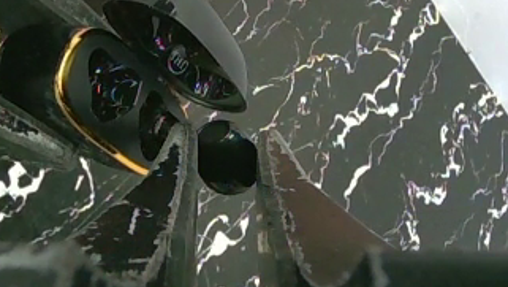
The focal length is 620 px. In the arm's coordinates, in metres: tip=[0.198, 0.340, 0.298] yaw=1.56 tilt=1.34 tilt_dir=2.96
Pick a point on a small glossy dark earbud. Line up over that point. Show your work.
Small glossy dark earbud: pixel (227, 156)
Where the gripper would land: (228, 141)
Error right in the image: about -0.004 m
Error up in the image: about -0.006 m
Image right, in the arm's axes = (cos(yaw), sin(yaw)) = (cos(1.56), sin(1.56)) = (0.011, 1.000)
Image up, in the arm's axes = (-sin(yaw), cos(yaw)) = (-1.000, 0.011)
Move = error right * image right + error up * image up = -0.004 * (0.011, 1.000) + (-0.006) * (-1.000, 0.011) = (0.006, -0.004) m
New position = tip + move = (0.198, 0.340) + (0.006, -0.004) = (0.204, 0.336) m
Length of the move = sqrt(0.006^2 + (-0.004)^2) = 0.007 m
Lined up before the move (within 0.02 m)? 0.007 < 0.02, so yes
